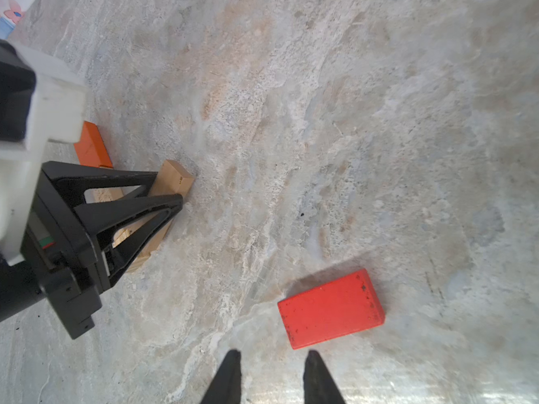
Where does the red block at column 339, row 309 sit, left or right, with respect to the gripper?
Right, no doubt.
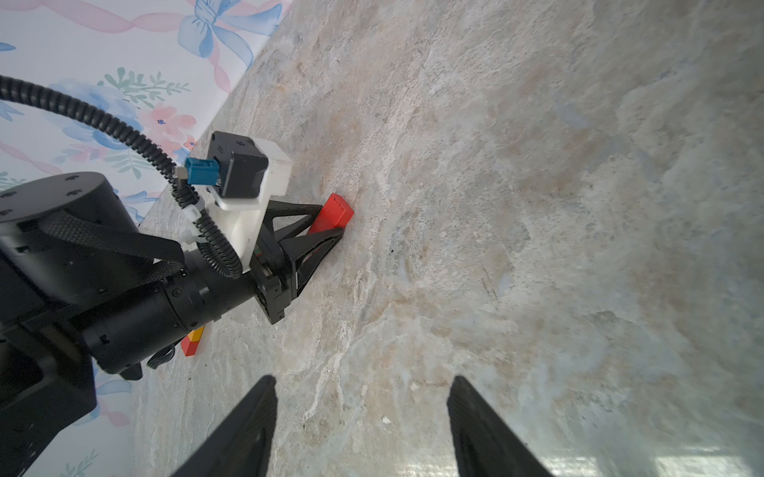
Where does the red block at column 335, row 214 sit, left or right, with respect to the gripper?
Left, no doubt.
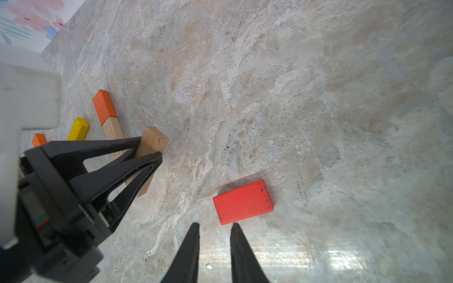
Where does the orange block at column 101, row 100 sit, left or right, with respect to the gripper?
Left, no doubt.
